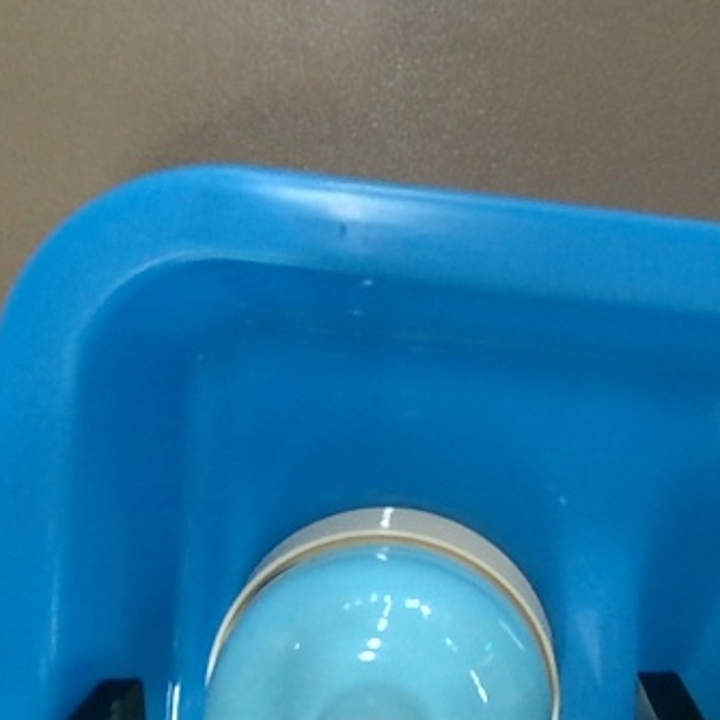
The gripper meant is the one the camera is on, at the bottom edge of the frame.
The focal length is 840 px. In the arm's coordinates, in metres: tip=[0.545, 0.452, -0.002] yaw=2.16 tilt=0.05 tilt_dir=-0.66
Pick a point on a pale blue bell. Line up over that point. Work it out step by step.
Pale blue bell: at (380, 693)
Where the gripper would land: (389, 688)
Offset right in the picture ≈ 0.003 m
Offset up in the picture ≈ 0.020 m
Picture right, in the arm's axes = (cos(yaw), sin(yaw)) = (cos(2.16), sin(2.16)) = (-0.556, 0.831)
Picture up, in the arm's axes = (-sin(yaw), cos(yaw)) = (-0.831, -0.556)
Move = offset right × picture right + offset up × picture up = 0.003 × (-0.556, 0.831) + 0.020 × (-0.831, -0.556) = (-0.018, -0.009) m
New position = tip + move = (0.545, 0.452) + (-0.018, -0.009) = (0.527, 0.443) m
Distance to move = √((-0.018)² + (-0.009)²) = 0.02012 m
Lined up before the move (within 0.02 m)? 0.02012 ≥ 0.02, so no
